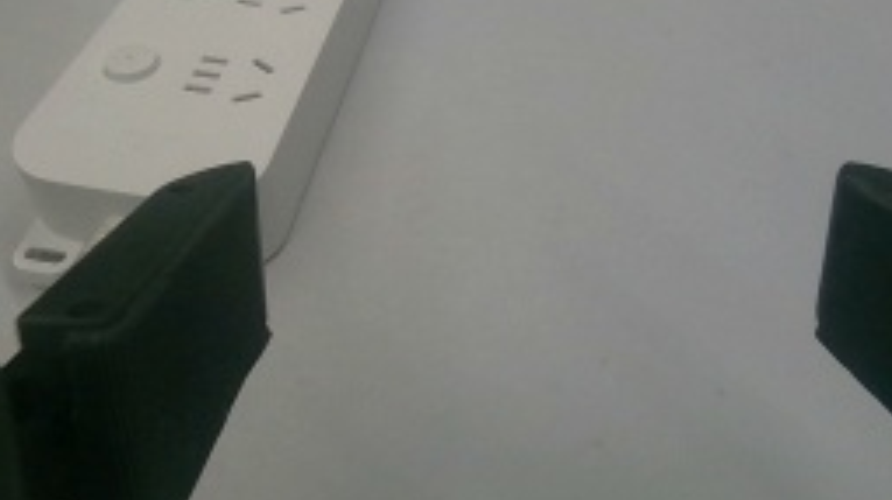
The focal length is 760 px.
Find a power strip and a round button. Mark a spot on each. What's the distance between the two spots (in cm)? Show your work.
Power strip: pixel (197, 89), depth ≈ 21.4 cm
Round button: pixel (131, 61), depth ≈ 21.7 cm
Gap in the image plane ≈ 2.2 cm
Depth gap = 21.7 − 21.4 = 0.3 cm
Straight-line distance = √(gap in the image plane² + depth gap²) = √(2.2² + 0.3²) = 2.2 cm
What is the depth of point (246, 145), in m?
0.200
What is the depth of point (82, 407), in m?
0.064
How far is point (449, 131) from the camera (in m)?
0.254
